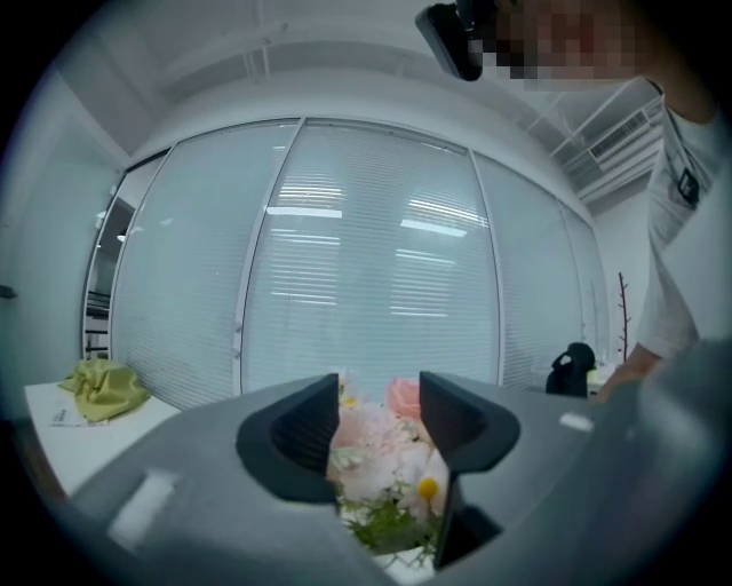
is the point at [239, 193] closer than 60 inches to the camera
Yes

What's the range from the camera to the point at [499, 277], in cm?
78.1 centimeters

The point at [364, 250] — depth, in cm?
71.0 centimeters

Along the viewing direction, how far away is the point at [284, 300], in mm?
628 millimeters

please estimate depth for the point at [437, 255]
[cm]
75.8 centimeters

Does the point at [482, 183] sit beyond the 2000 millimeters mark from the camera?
No

